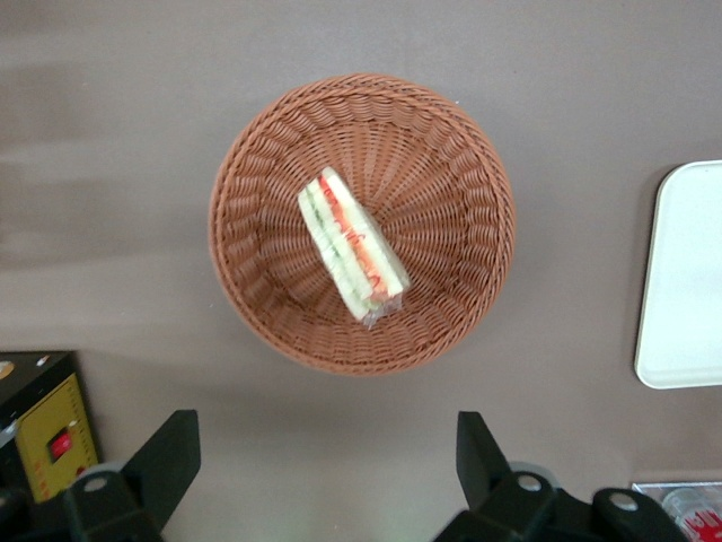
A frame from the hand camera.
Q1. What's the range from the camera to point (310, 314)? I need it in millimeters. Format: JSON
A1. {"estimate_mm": 489}

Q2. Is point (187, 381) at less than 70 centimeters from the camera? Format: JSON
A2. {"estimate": true}

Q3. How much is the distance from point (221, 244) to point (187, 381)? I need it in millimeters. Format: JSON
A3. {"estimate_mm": 207}

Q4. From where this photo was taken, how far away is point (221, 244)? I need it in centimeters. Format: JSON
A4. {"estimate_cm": 42.0}

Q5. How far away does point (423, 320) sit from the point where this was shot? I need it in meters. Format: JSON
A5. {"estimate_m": 0.477}

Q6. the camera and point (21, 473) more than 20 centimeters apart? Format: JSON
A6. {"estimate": true}

